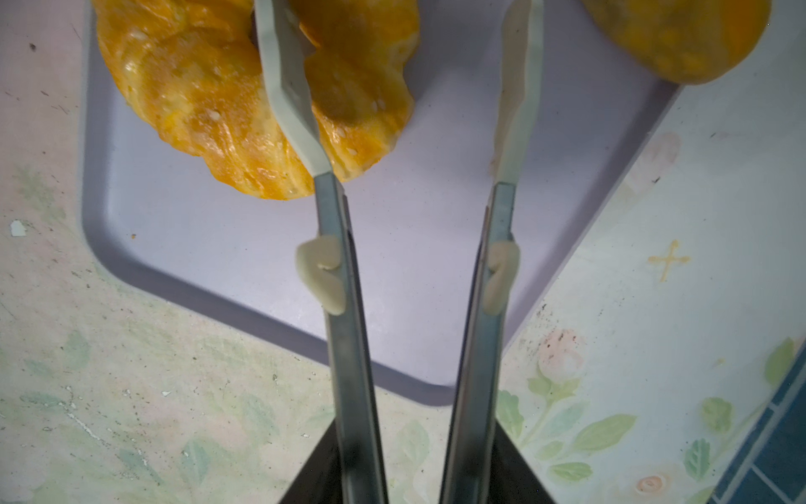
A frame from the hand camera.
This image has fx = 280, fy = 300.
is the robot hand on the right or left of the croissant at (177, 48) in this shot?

right

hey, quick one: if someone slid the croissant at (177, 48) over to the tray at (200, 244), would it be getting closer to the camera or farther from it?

farther

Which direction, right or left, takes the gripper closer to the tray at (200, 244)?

left

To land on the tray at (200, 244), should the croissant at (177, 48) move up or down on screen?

down

